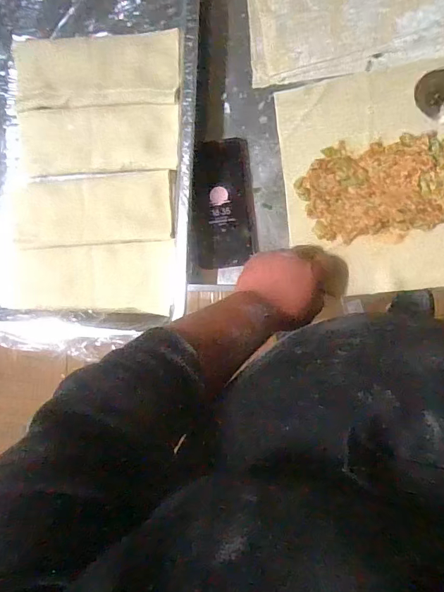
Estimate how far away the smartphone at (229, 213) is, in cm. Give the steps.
Edge pixels: (221, 140), (226, 268)
Actual size parallel to the image plane ≈ 16.6 cm
Size in the image = √((226 - 221)² + (268 - 140)²) = 128 px
Focal length ≈ 430 px
Distance = focal length · actual size / size in the image = 430 · 16.6 / 128 = 55.8 cm
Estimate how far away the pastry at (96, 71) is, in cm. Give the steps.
Edge pixels: (14, 77), (180, 65)
Actual size parallel to the image plane ≈ 22.4 cm
Size in the image = √((180 - 14)² + (77 - 65)²) = 166 px
Distance = focal length · actual size / size in the image = 430 · 22.4 / 166 = 58.0 cm
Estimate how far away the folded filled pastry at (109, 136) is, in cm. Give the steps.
Edge pixels: (20, 144), (179, 135)
Actual size parallel to the image plane ≈ 21.2 cm
Size in the image = √((179 - 20)² + (144 - 135)²) = 159 px
Distance = focal length · actual size / size in the image = 430 · 21.2 / 159 = 57.3 cm
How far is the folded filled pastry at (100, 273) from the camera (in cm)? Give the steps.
Edge pixels: (11, 269), (175, 277)
Actual size parallel to the image plane ≈ 22.0 cm
Size in the image = √((175 - 11)² + (277 - 269)²) = 164 px
Distance = focal length · actual size / size in the image = 430 · 22.0 / 164 = 57.7 cm
